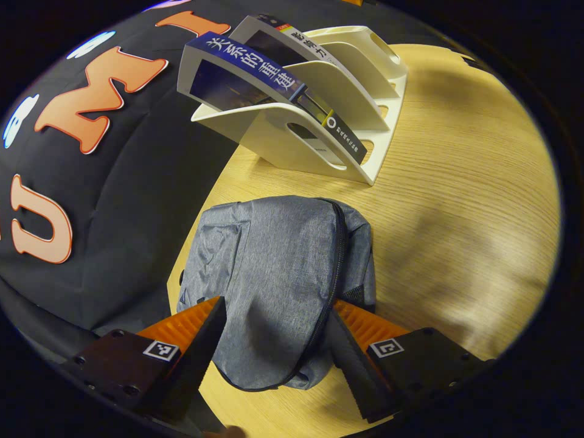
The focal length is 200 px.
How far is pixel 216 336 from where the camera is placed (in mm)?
106

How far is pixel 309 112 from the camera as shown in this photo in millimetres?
162

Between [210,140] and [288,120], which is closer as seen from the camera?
[288,120]

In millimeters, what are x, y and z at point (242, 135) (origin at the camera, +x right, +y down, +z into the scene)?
(-64, -131, 237)

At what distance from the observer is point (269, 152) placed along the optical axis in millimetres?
283

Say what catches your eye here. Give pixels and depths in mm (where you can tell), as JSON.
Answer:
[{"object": "dark book", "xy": [299, 39]}, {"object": "white bookshelf", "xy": [253, 131], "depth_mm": 204}, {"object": "grey schoolbag", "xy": [275, 274]}, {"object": "wooden table", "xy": [463, 200]}, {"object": "blue book", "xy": [257, 67]}]

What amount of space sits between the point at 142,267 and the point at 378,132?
2.515ft

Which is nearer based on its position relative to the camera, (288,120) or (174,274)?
(288,120)

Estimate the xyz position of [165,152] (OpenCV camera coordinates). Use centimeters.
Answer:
(-35.6, -22.1, 44.4)

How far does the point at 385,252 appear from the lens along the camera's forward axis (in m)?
0.177

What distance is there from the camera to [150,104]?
33.6 centimetres

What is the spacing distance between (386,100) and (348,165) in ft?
0.578

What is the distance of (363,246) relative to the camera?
16.9 centimetres

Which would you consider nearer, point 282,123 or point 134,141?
point 282,123

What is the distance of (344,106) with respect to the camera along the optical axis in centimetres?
19.9

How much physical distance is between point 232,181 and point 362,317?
1.563ft

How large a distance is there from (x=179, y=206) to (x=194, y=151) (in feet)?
0.668

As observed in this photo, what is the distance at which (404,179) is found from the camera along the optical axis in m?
0.187
